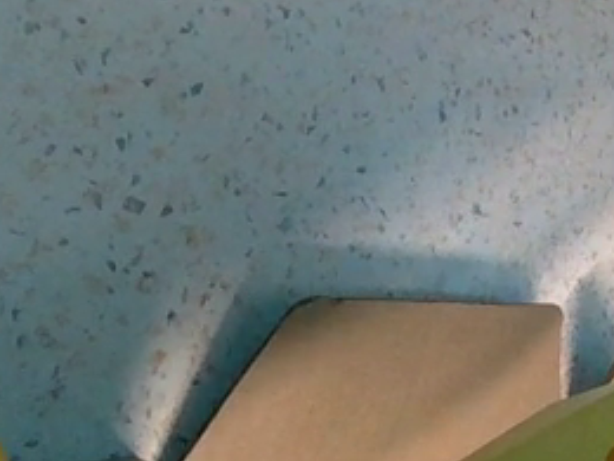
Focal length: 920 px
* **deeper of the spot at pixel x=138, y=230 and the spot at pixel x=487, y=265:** the spot at pixel x=487, y=265
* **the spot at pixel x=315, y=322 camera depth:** 225 millimetres
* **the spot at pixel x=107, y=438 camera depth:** 192 millimetres
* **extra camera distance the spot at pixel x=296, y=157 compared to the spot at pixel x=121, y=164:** 30 millimetres
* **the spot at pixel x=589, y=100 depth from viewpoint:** 302 millimetres
